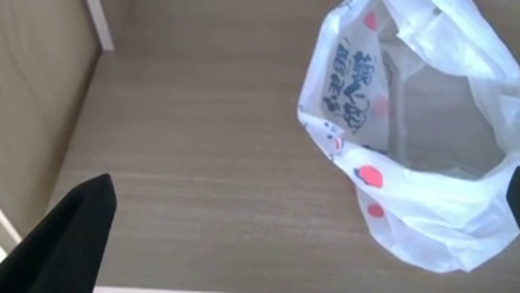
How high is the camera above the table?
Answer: Roughly 43.9 cm
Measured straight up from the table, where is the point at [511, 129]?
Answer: Roughly 5.2 cm
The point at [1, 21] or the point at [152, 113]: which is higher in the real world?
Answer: The point at [1, 21]
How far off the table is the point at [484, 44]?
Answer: Roughly 8.7 cm
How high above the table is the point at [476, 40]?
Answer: Roughly 9.1 cm
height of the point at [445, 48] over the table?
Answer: Roughly 6.6 cm
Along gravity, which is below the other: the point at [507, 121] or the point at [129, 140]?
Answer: The point at [129, 140]
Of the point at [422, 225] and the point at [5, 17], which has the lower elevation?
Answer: The point at [422, 225]
